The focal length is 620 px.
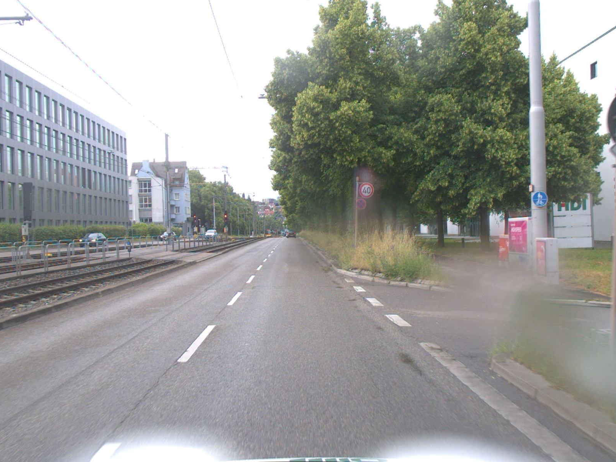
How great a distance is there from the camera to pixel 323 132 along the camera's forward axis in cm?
2749

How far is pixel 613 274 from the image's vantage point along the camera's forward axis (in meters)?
17.3

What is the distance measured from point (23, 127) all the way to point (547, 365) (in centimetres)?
7053

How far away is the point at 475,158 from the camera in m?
29.0

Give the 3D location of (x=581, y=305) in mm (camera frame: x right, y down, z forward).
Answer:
(6013, 1550, 13703)

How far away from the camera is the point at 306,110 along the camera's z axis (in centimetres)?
2726

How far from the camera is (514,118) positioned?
96.6ft

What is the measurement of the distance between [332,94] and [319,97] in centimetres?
61

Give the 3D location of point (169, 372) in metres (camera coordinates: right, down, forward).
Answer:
(-1.51, 1.48, 6.81)

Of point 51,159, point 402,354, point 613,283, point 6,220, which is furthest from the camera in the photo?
point 51,159

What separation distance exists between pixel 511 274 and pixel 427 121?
12.9 m

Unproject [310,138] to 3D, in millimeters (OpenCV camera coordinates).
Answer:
(124, -3912, 27393)

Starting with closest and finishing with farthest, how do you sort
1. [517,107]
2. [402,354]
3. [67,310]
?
1. [402,354]
2. [67,310]
3. [517,107]

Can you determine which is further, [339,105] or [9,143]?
[9,143]

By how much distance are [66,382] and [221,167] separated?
2229 inches

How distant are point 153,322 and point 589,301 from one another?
380 inches

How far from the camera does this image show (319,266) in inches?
1055

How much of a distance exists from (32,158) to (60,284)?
184 feet

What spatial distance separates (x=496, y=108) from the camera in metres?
27.9

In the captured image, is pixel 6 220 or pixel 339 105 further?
pixel 6 220

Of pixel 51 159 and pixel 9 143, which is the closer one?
pixel 9 143

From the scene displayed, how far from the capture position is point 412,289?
16645 millimetres

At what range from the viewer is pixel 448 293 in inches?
630
